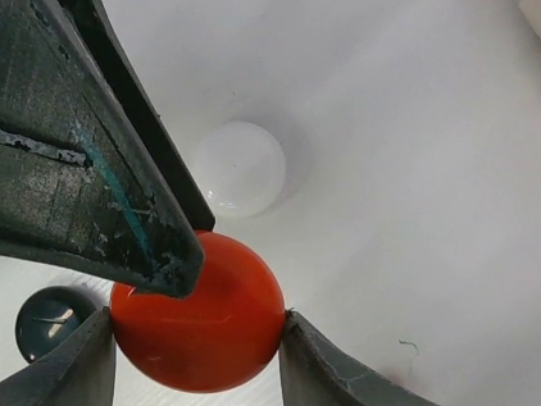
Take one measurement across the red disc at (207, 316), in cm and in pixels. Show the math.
Real size ≈ 4.5 cm
Endpoints: (133, 362), (273, 276)
Size in pixels = √((273 - 133)² + (362 - 276)²) = 164 px
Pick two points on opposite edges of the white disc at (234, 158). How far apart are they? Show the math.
Real size ≈ 4.8 cm
Endpoints: (219, 127), (261, 211)
Size in pixels = √((261 - 219)² + (211 - 127)²) = 94 px
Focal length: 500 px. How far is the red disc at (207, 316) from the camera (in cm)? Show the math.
Distance from the camera = focal length · real size / size in pixels = 500 · 4.5 / 164 = 13.7 cm
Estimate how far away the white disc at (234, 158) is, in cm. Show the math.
Distance from the camera = focal length · real size / size in pixels = 500 · 4.8 / 94 = 25.5 cm
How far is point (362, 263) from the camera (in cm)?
25.5
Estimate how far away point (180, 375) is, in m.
0.136
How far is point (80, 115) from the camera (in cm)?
10.2
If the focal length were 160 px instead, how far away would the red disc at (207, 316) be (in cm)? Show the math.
Distance from the camera = focal length · real size / size in pixels = 160 · 4.5 / 164 = 4.4 cm
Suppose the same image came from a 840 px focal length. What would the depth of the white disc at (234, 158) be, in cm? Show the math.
Distance from the camera = focal length · real size / size in pixels = 840 · 4.8 / 94 = 42.9 cm
